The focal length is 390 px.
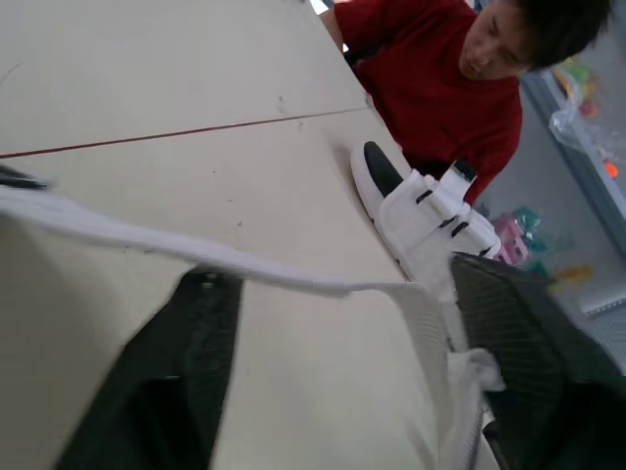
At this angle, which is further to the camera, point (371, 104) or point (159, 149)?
point (371, 104)

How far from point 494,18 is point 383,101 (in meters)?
0.262

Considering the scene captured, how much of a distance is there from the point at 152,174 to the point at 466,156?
33.35 inches

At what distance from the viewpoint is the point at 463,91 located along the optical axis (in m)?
0.839

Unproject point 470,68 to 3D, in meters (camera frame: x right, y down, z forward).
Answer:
(0.331, -0.350, 0.809)

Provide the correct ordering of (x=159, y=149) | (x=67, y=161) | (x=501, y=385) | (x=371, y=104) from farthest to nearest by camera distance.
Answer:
(x=371, y=104) > (x=159, y=149) > (x=67, y=161) > (x=501, y=385)

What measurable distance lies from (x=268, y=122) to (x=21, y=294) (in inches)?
7.66

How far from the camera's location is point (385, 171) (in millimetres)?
344

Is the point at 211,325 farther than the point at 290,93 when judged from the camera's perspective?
No

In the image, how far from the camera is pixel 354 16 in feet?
2.802

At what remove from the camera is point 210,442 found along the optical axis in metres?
0.071

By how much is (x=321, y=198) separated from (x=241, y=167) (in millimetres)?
81

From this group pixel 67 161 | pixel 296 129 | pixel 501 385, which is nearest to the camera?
pixel 501 385

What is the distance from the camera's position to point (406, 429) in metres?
0.210

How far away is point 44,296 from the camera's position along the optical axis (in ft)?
0.302

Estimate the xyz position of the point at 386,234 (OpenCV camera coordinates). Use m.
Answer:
(0.061, 0.001, 0.323)

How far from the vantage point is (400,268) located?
337 mm

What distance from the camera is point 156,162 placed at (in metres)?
0.148

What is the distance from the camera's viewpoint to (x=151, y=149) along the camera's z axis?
0.489 feet

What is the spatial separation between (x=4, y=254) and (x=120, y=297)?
29 millimetres

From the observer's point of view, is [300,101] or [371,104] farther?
[371,104]

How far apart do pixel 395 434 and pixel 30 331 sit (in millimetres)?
175

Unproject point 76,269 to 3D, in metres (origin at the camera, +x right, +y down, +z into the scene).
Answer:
(-0.063, 0.010, 0.101)
